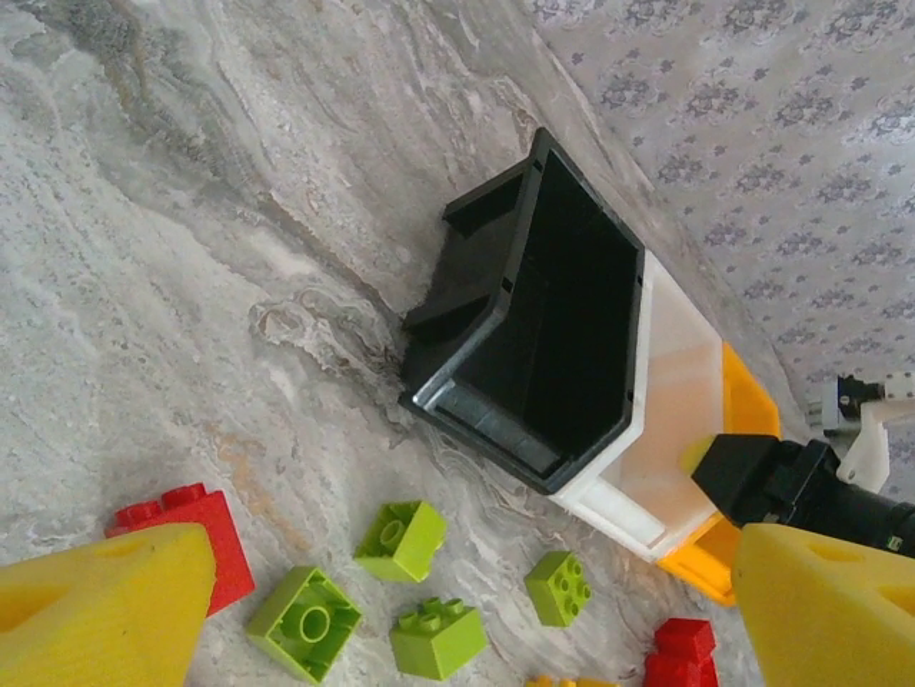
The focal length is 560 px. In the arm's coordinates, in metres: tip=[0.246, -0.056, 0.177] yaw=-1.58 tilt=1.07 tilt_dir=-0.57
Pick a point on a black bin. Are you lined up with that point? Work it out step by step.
Black bin: pixel (519, 364)
Where the gripper would land if lowered straight down: (150, 564)
Error right in the picture ≈ 0.209 m
Error up in the picture ≈ 0.132 m
Picture right, in the arm's axes = (cos(yaw), sin(yaw)) = (cos(-1.58), sin(-1.58)) = (-0.009, -1.000)
Picture up, in the arm's axes = (-sin(yaw), cos(yaw)) = (1.000, -0.009)
Move = error right × picture right + error up × picture up = 0.209 × (-0.009, -1.000) + 0.132 × (1.000, -0.009) = (0.130, -0.210) m
New position = tip + move = (0.246, -0.056) + (0.130, -0.210) = (0.376, -0.266) m
Length of the move = √(0.130² + (-0.210)²) = 0.247 m
Lined up (within 0.02 m)? 0.247 ≥ 0.02, so no
